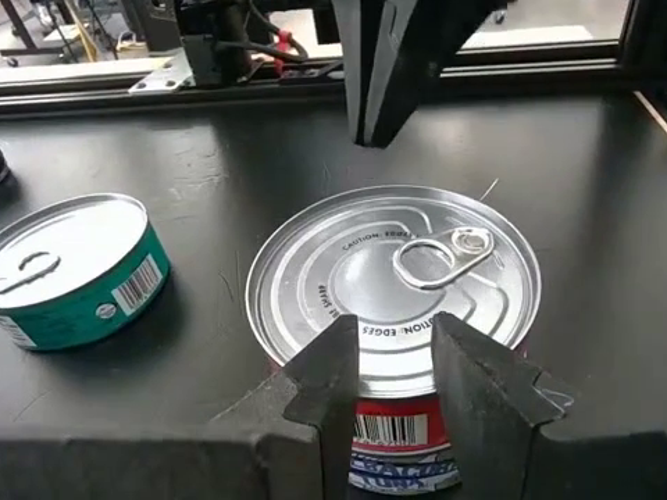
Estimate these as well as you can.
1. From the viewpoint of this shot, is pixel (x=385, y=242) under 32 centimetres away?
yes
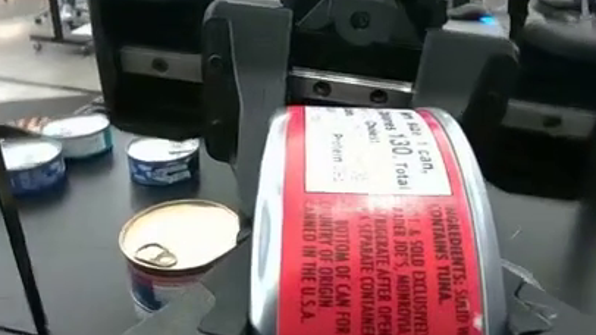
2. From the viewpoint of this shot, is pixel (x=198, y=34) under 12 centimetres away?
no
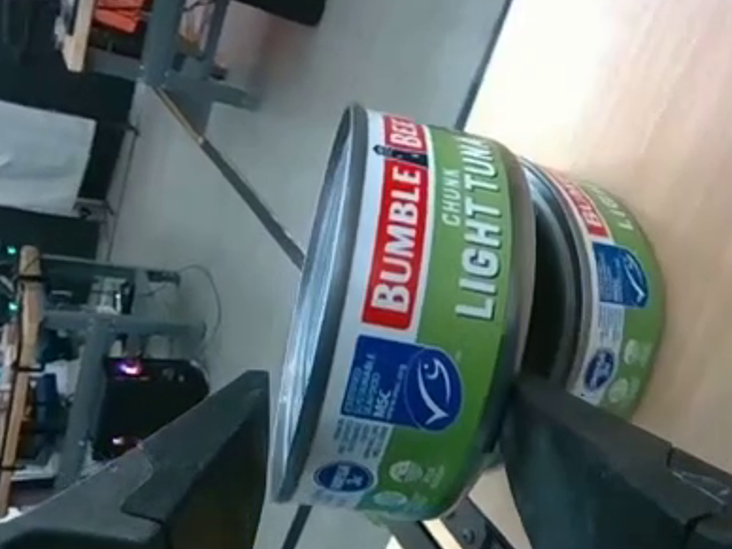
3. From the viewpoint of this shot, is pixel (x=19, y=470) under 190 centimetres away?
no
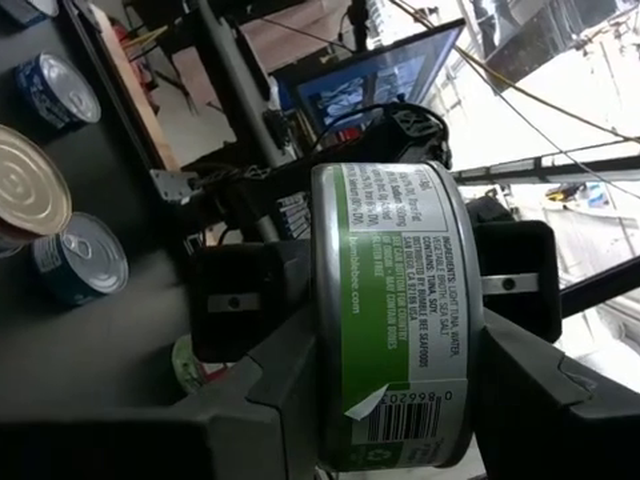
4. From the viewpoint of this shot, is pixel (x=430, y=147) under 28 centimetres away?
no
